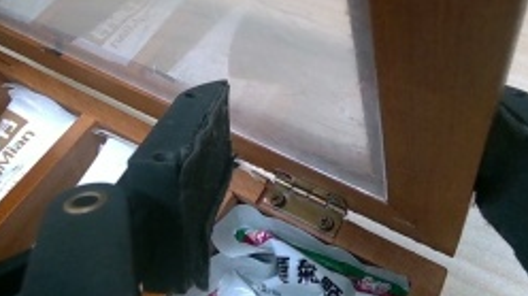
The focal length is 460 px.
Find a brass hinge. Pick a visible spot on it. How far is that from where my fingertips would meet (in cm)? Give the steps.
Where the fingertips would meet: pixel (344, 109), depth ~ 11.2 cm
Brass hinge: pixel (307, 205), depth ~ 13.3 cm
Ahead = object depth - fingertip depth = 13.3 - 11.2 = 2.1 cm
Right of the fingertips ~ -0.9 cm
Down from the fingertips ~ 2.9 cm
Total distance = sqrt(ahead**2 + right**2 + down**2) = sqrt(2.1**2 + (-0.9)**2 + 2.9**2) = 3.7 cm
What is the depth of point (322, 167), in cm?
11.1
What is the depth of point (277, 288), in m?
0.128
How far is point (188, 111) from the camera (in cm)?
8.0
